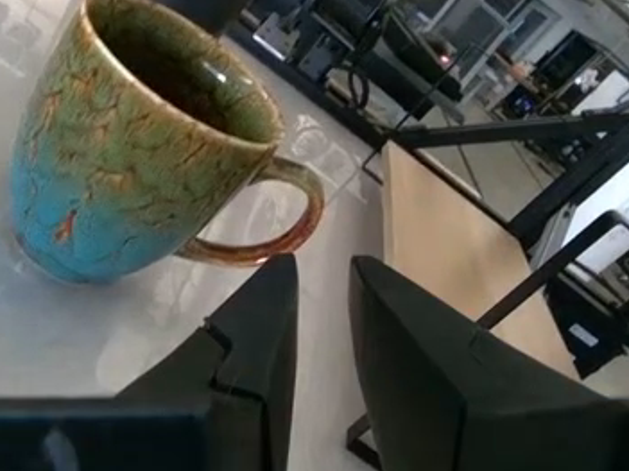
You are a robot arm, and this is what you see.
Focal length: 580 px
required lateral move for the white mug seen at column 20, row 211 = Not found.
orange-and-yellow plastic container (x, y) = Not in frame.
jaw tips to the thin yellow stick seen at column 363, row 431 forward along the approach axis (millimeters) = No thin yellow stick in this image.
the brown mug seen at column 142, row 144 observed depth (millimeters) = 217
